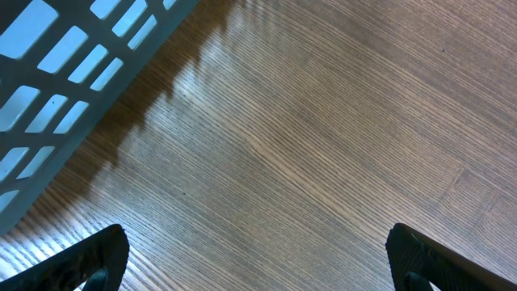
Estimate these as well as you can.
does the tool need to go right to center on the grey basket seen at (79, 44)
no
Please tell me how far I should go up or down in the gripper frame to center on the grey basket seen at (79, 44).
6.0 centimetres up
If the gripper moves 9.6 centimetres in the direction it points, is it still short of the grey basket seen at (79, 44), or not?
no
